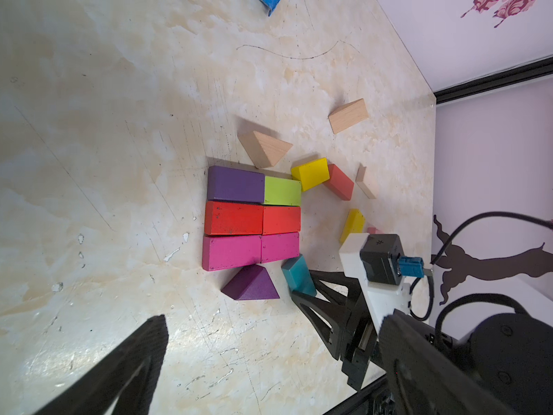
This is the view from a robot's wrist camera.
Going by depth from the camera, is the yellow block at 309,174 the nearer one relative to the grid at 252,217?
No
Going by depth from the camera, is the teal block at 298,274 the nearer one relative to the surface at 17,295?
No
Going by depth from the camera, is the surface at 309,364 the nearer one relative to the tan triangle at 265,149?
No
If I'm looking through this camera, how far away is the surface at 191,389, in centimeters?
It's 21.8 centimeters away.
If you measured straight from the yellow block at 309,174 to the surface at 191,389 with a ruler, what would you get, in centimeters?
25.0 centimeters
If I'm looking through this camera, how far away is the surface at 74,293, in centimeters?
Maybe 15.9 centimeters.
